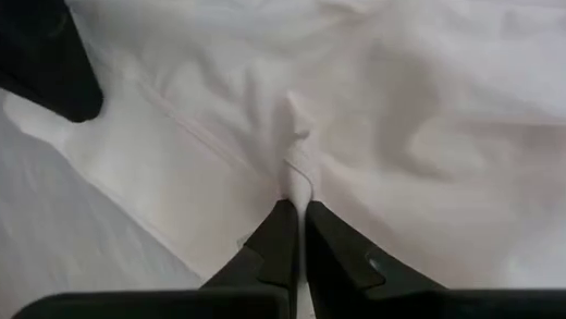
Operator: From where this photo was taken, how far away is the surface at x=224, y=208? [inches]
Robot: 5.2 inches
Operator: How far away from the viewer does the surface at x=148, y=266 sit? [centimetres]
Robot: 13.7 centimetres
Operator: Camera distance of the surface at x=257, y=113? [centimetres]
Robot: 12.7 centimetres
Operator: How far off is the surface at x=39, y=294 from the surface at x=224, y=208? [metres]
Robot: 0.095 metres
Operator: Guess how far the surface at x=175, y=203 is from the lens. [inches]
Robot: 5.3 inches
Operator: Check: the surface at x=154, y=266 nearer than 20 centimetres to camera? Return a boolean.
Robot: true
